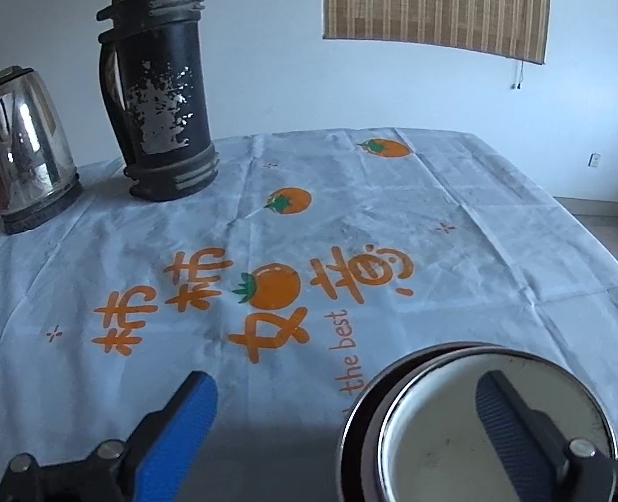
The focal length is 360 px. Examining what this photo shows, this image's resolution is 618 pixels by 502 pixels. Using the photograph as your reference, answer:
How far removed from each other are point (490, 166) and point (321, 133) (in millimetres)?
298

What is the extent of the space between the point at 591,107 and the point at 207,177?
228.7 centimetres

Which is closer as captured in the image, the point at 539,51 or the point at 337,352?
the point at 337,352

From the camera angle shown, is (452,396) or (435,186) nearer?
(452,396)

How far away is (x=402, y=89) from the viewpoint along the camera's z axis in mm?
1594

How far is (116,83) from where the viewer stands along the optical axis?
386 millimetres

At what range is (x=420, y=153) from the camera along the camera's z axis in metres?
0.539

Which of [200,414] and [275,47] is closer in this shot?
[200,414]

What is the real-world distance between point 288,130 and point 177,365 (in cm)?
161.5

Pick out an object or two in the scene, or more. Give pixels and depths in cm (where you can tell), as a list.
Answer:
- inner metal bowl (448, 480): 13.5 cm
- steel kettle (27, 147)
- table (413, 240): 34.3 cm
- black thermos (159, 83): 35.9 cm
- stacked bowls (477, 468): 13.4 cm

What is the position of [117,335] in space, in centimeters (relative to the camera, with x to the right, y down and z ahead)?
(-15.7, 6.5, 25.6)

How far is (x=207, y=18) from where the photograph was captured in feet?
4.442

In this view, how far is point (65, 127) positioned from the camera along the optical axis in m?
1.572

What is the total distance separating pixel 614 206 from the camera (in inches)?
76.04

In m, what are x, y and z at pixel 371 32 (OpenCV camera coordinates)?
(0.266, -1.045, 1.449)

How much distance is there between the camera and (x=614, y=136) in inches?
64.39

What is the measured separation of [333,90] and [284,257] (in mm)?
1494

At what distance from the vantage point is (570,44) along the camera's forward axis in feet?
4.439
